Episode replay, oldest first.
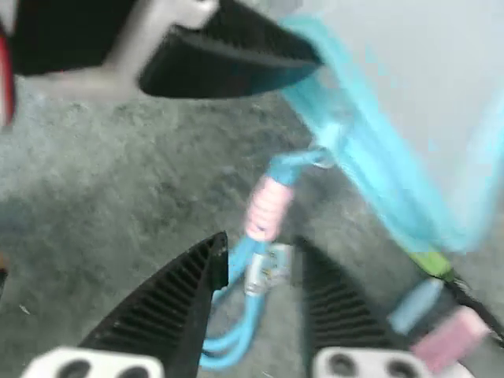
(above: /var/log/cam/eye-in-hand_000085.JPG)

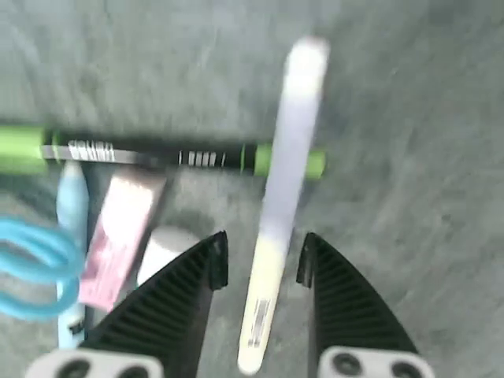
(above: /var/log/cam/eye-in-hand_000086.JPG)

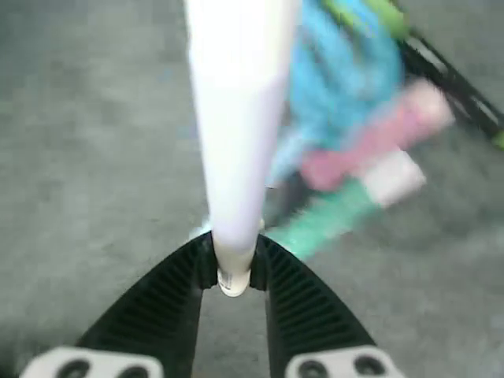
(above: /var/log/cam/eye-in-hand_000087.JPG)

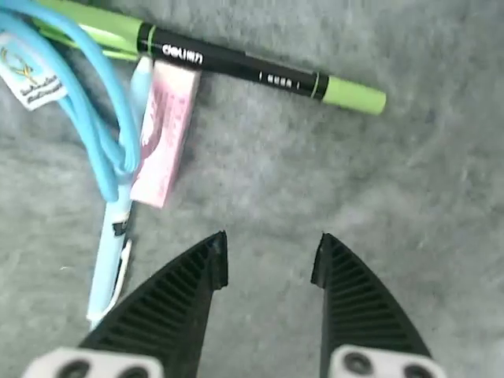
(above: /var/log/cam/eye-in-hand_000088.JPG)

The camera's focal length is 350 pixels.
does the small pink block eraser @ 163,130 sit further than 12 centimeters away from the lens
yes
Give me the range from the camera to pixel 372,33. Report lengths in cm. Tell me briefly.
The camera sees pixel 372,33 at a depth of 15.5 centimeters.
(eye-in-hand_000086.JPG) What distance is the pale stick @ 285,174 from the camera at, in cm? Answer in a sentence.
Along the camera's viewing axis, the pale stick @ 285,174 is 13.6 centimeters out.
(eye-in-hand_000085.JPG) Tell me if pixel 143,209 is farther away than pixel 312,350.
yes
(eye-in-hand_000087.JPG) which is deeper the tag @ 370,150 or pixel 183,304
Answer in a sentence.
Of the tag @ 370,150 and pixel 183,304, the more distant from the viewpoint is the tag @ 370,150.
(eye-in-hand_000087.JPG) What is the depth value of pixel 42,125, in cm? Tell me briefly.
The z-distance from the camera to pixel 42,125 is 17.7 centimeters.
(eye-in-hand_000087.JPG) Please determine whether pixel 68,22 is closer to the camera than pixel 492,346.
yes
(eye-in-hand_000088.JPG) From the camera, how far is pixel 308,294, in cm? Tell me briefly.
The photo places pixel 308,294 at a depth of 20.3 centimeters.
